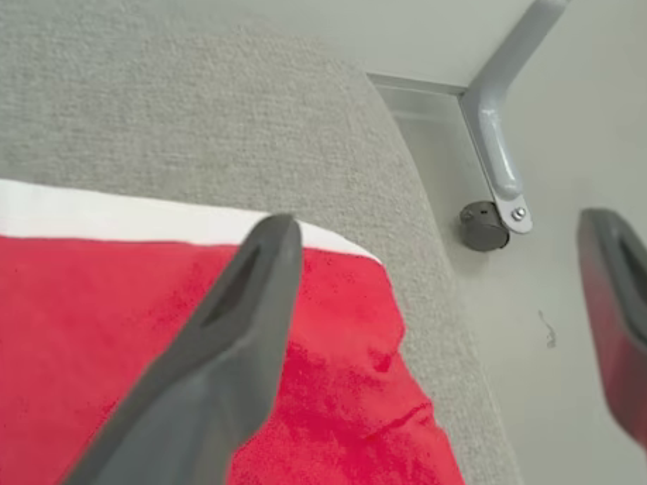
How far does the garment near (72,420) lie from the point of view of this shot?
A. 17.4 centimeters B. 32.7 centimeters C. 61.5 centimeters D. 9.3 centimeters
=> A
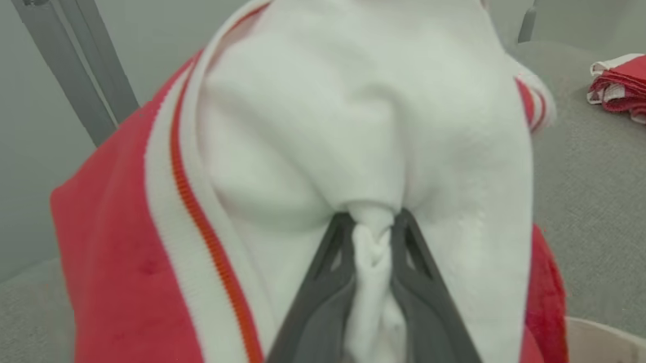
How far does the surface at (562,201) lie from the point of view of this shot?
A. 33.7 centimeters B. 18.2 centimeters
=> A
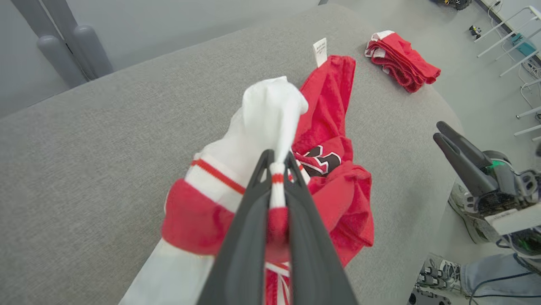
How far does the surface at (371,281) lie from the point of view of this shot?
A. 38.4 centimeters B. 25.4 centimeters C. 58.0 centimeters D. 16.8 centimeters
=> B
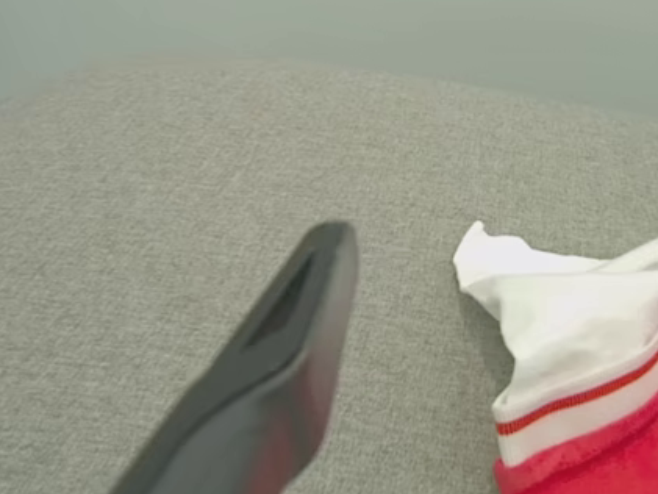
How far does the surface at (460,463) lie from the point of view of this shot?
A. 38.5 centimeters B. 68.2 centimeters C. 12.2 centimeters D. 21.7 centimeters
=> D
